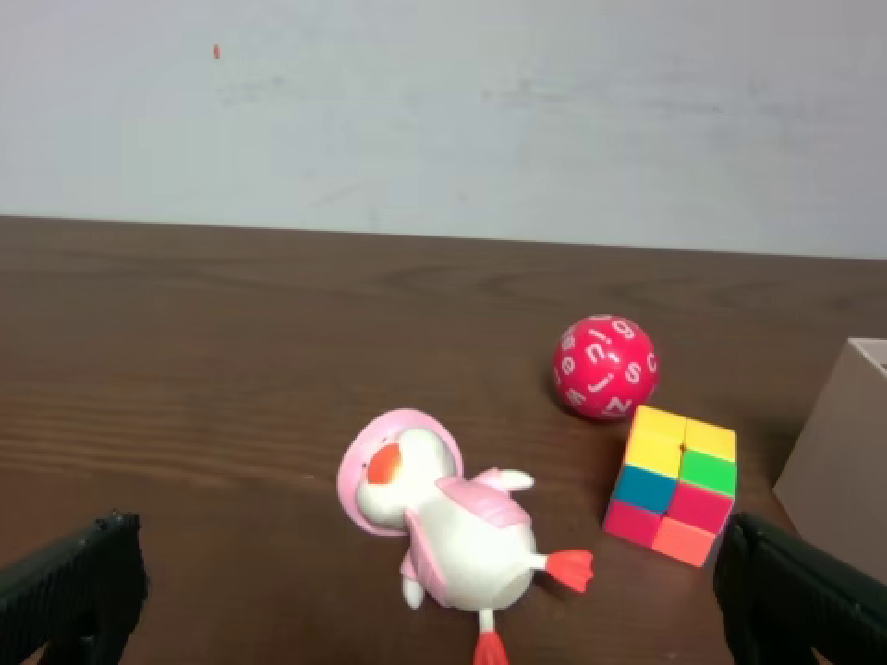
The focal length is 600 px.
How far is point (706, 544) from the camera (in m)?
0.279
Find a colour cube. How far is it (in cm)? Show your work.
Pixel: (669, 507)
Opposite edges: (657, 550), (695, 419)
Size in pixels = sqrt((695 - 657)^2 + (550 - 419)^2) = 136 px
True size ≈ 6.7 cm
Depth = focal length * true size / size in pixels = 600 * 6.7 / 136 = 29.6 cm
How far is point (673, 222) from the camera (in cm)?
59.5
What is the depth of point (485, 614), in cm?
24.4
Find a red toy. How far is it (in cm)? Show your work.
Pixel: (605, 359)
Opposite edges: (605, 314), (605, 418)
Size in pixels = 418 - 314 = 104 px
True size ≈ 6.2 cm
Depth = focal length * true size / size in pixels = 600 * 6.2 / 104 = 35.8 cm
